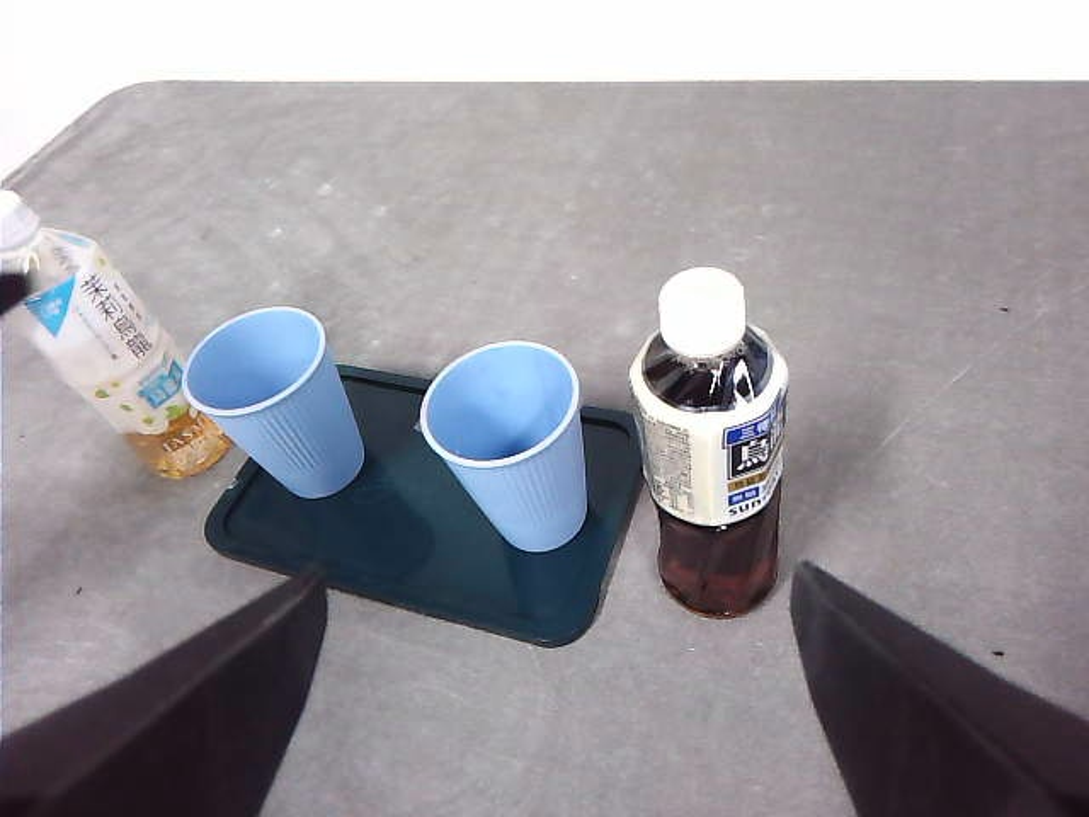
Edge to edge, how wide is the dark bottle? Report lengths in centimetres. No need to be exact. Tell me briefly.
I'd put it at 6 cm.
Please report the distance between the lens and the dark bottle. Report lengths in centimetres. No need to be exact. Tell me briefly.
I'd say 30 cm.
